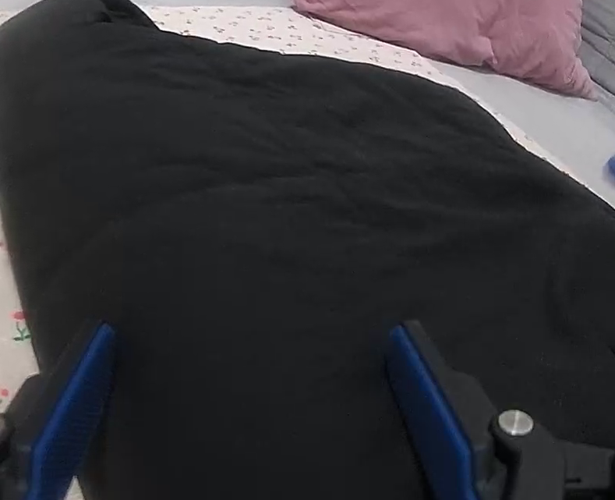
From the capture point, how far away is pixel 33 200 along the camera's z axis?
0.531ft

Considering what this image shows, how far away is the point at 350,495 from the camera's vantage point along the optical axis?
9.3 centimetres

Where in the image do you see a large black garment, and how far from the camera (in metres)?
(270, 246), 0.142 metres

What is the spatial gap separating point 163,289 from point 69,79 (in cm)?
13.8

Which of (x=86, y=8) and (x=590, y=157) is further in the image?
(x=590, y=157)

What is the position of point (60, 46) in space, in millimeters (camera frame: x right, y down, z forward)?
(-132, -109, 218)

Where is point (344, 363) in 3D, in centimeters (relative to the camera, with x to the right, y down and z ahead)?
(0.9, 2.8, 11.8)

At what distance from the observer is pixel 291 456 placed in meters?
0.10

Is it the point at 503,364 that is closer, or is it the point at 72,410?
the point at 72,410

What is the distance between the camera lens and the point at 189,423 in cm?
10.2

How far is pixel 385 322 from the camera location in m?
0.13

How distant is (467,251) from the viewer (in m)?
0.17

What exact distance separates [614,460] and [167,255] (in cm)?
12.2

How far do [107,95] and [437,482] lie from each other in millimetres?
190

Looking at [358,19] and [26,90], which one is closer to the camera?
[26,90]

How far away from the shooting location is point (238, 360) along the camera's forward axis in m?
0.11

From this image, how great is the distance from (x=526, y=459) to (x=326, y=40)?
22.67 inches

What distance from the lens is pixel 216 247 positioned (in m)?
0.14
